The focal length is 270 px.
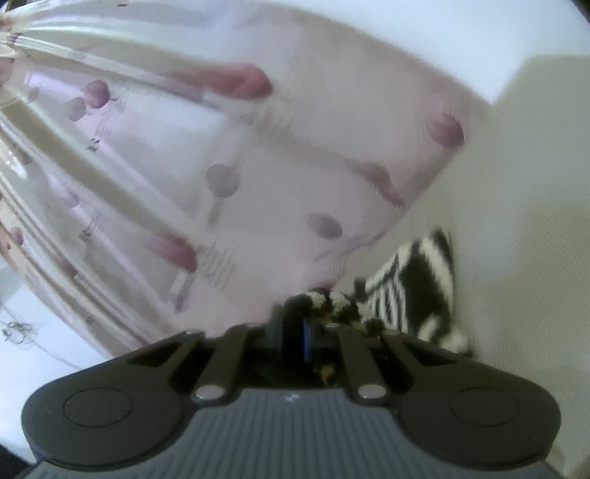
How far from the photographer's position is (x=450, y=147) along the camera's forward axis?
389mm

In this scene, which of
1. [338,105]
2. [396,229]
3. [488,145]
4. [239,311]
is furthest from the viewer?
[239,311]

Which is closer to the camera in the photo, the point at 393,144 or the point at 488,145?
the point at 488,145

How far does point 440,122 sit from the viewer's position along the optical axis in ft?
1.231

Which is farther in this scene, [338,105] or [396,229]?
[396,229]

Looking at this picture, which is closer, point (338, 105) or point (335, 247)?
point (338, 105)

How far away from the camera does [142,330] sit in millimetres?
814

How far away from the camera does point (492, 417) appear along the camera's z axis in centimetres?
3.8

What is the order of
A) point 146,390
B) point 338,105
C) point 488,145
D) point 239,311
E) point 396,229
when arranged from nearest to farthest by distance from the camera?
point 146,390 < point 488,145 < point 338,105 < point 396,229 < point 239,311

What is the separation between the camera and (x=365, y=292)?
41.5 cm

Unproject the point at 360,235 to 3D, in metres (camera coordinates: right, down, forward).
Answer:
(0.140, -0.019, 0.533)

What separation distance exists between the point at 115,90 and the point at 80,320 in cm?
120.7

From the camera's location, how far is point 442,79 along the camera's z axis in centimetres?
33.6

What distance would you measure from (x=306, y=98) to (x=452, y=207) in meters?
0.278

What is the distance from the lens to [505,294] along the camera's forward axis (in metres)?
0.173

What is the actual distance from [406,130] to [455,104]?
0.105m

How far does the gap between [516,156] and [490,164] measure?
0.159 feet

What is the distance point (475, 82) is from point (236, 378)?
20.25 inches

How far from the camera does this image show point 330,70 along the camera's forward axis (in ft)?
1.226

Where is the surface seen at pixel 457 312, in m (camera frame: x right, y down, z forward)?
(0.157, 0.063, 0.219)

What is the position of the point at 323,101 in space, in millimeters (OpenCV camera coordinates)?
(53, -231, 397)

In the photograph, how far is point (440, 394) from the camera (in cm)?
5.0

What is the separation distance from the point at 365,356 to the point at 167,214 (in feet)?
1.969
